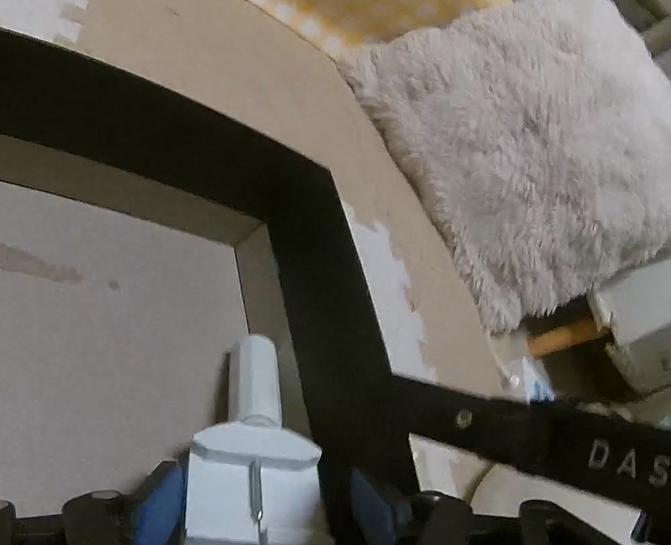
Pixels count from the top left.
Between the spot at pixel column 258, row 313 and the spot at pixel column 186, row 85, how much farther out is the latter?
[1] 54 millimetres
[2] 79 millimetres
[2]
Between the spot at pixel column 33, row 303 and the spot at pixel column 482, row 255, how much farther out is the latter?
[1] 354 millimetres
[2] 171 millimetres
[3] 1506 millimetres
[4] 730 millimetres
[1]
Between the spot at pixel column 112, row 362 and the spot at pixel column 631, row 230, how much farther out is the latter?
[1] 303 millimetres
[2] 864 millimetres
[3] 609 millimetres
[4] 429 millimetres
[1]
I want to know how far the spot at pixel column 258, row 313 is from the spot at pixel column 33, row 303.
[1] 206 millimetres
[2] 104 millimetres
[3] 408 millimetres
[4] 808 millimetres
[2]
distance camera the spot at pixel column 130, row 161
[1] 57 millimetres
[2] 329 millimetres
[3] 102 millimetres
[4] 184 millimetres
[4]
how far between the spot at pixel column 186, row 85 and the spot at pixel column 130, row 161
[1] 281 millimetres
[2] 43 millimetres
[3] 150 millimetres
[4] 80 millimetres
[3]
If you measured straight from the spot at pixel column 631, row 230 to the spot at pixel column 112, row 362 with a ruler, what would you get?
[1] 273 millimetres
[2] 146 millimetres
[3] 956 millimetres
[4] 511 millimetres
[4]
